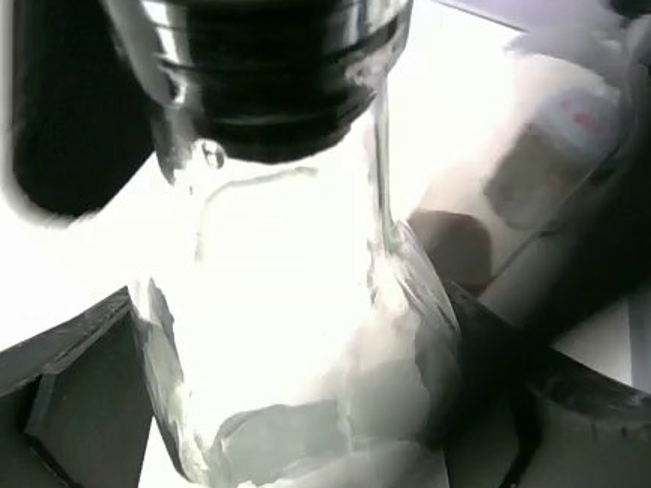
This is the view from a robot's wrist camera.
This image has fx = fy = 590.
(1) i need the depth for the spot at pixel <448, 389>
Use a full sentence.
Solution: The camera sees the spot at pixel <448, 389> at a depth of 11.8 cm.
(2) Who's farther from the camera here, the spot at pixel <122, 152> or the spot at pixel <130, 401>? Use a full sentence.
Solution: Of the spot at pixel <122, 152> and the spot at pixel <130, 401>, the camera is farther from the spot at pixel <130, 401>.
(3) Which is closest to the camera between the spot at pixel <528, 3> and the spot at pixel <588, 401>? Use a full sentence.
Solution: Of the spot at pixel <528, 3> and the spot at pixel <588, 401>, the shallower in depth is the spot at pixel <588, 401>.
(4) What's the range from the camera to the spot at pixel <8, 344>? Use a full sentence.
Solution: Looking through the camera, the spot at pixel <8, 344> is about 33.7 cm away.
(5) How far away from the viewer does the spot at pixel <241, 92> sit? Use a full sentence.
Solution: Looking through the camera, the spot at pixel <241, 92> is about 7.2 cm away.
